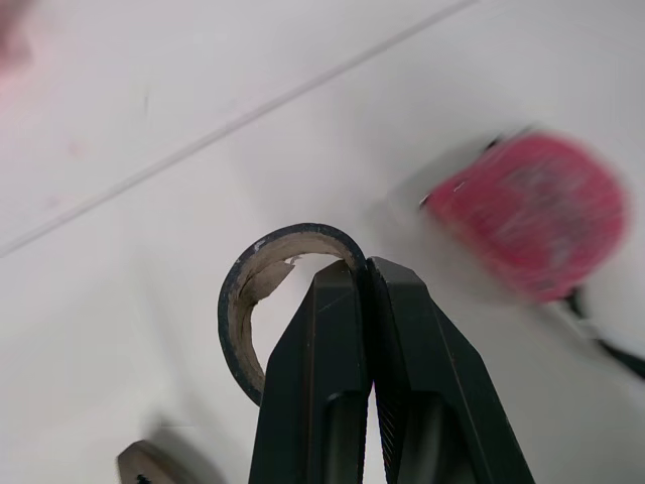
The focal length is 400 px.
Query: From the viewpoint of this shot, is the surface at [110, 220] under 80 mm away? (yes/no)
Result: no
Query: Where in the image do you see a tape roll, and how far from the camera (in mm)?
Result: [231, 324], 89 mm
